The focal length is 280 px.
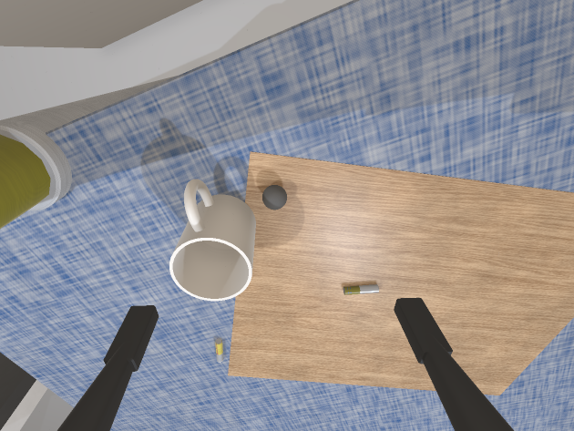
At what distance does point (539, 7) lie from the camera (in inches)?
9.38

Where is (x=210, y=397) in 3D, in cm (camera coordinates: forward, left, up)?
(50.6, 13.7, -32.4)

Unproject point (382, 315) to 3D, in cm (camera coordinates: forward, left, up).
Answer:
(41.5, -13.4, -14.2)

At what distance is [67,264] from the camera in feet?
1.123

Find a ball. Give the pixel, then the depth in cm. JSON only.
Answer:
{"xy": [274, 197], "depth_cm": 28.3}

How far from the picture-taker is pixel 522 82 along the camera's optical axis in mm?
267

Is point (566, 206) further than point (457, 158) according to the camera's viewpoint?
Yes

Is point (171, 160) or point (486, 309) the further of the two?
point (486, 309)

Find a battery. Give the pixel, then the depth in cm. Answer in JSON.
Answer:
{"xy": [361, 289], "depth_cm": 37.5}

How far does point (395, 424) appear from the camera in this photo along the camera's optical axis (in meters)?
0.577

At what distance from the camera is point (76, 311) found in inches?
15.10

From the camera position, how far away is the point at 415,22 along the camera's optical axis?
0.778ft

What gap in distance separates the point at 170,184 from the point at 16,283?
0.267 metres

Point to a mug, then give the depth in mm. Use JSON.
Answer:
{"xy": [211, 259], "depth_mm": 317}

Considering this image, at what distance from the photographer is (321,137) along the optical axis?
0.281 meters

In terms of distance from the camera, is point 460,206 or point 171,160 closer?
point 171,160

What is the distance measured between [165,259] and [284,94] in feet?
0.788

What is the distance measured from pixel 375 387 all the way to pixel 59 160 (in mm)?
571

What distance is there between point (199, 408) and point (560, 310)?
0.599 metres

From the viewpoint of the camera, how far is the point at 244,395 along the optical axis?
50.5 cm
